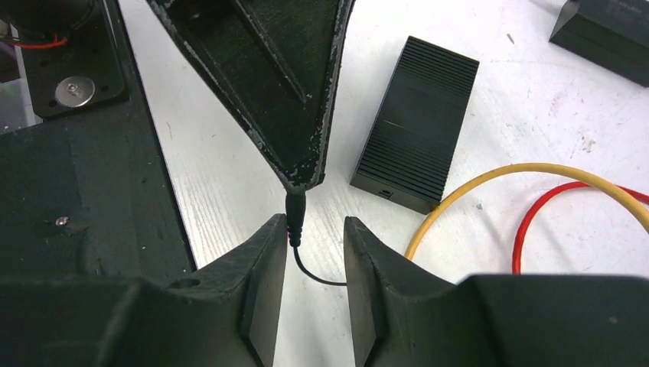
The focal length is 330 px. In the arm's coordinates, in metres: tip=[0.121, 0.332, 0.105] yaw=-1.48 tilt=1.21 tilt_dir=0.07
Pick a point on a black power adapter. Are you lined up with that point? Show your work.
Black power adapter: at (404, 164)
Spot straight below the gripper: (307, 254)
Error right in the picture ≈ 0.069 m
Error up in the picture ≈ 0.064 m
Picture right, in the arm's axes = (cos(yaw), sin(yaw)) = (cos(-1.48), sin(-1.48)) = (0.091, -0.996)
Picture up, in the arm's axes = (-sin(yaw), cos(yaw)) = (0.996, 0.091)
Move = error right · picture right + error up · picture up = 0.069 · (0.091, -0.996) + 0.064 · (0.996, 0.091) = (0.070, -0.063) m
New position = tip + move = (0.121, 0.332) + (0.070, -0.063) = (0.191, 0.269) m
Distance to move = √(0.070² + (-0.063)²) = 0.094 m
Lined up (within 0.02 m)? 0.094 ≥ 0.02, so no
